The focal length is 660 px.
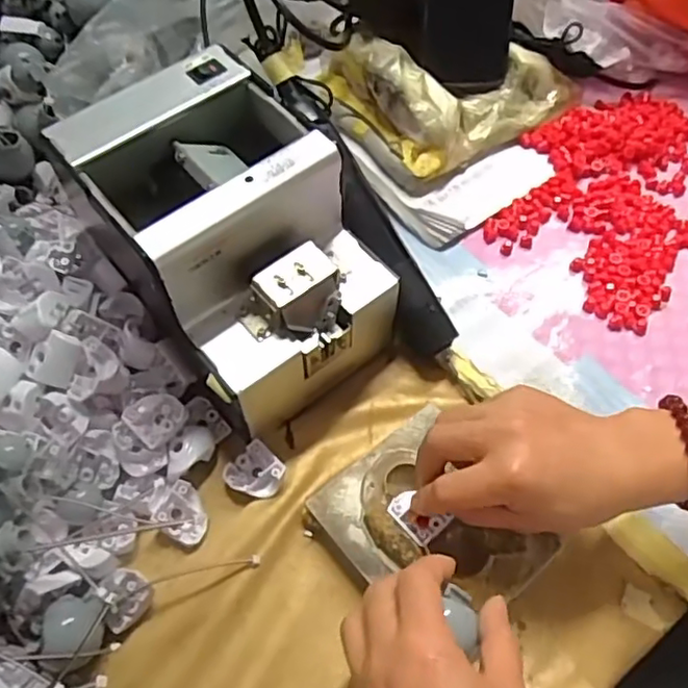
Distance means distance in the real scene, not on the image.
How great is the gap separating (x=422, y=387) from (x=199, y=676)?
224 mm

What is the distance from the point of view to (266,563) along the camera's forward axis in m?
0.393

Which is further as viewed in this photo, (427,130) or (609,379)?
(427,130)

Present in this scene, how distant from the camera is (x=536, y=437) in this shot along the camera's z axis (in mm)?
321

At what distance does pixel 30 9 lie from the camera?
0.600 meters

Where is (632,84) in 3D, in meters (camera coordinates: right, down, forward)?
(0.262, -0.235, 0.605)

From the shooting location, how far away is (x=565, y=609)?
1.248ft

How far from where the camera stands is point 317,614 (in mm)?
380

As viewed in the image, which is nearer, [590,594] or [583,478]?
[583,478]

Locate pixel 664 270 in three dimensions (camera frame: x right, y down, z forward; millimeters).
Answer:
(242, -56, 501)

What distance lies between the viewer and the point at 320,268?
0.385 meters

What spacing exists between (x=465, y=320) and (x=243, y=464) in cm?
18.8

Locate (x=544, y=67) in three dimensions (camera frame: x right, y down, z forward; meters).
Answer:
(0.174, -0.239, 0.576)

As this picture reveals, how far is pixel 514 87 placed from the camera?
22.92 inches

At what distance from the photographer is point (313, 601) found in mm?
384

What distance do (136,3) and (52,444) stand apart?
1.251 feet

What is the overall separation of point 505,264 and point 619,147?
6.23 inches

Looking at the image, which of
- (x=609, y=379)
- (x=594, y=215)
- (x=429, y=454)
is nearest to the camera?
(x=429, y=454)

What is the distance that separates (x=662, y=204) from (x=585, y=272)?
9.9 centimetres

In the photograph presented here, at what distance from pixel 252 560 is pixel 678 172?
18.38 inches

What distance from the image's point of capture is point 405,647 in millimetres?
281

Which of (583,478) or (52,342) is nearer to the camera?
(583,478)

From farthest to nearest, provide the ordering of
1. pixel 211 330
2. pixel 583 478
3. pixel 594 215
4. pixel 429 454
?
pixel 594 215 → pixel 211 330 → pixel 429 454 → pixel 583 478
